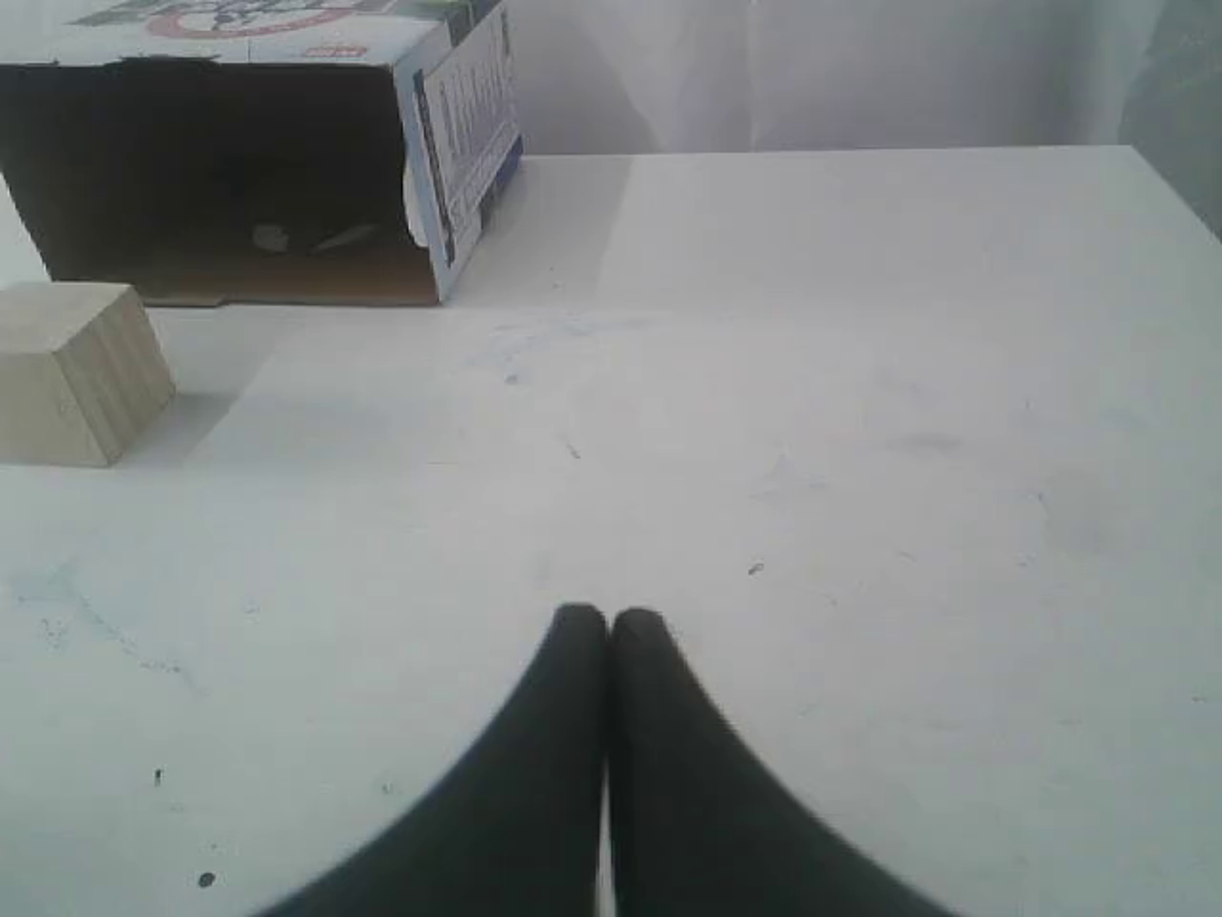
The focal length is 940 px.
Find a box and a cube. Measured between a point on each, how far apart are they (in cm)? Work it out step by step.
Box: at (249, 172), depth: about 69.2 cm
Cube: at (73, 371), depth: about 40.2 cm
Gap across the image: about 16.4 cm
Depth gap = 69.2 - 40.2 = 29.0 cm
Total distance = sqrt(gap across the image^2 + depth gap^2) = sqrt(16.4^2 + 29.0^2) = 33.3 cm
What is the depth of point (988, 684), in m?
0.301
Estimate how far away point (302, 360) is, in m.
0.493
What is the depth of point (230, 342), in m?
0.512
